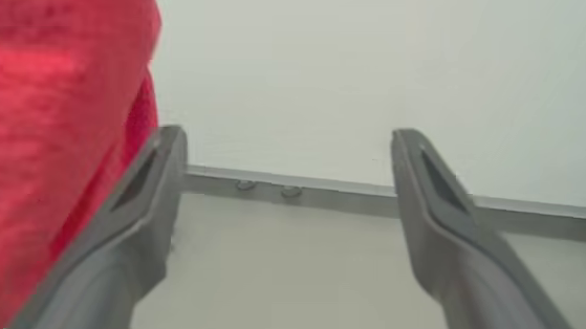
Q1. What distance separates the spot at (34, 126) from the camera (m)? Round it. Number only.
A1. 0.13

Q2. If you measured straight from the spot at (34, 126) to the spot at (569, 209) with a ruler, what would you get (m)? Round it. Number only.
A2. 0.77

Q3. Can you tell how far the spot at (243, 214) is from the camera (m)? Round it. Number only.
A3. 0.91

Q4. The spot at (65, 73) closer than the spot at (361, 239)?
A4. yes

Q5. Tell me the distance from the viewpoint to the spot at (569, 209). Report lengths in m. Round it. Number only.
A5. 0.75

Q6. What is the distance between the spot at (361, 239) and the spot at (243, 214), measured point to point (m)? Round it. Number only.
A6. 0.21

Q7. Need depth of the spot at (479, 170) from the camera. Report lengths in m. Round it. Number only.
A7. 0.75

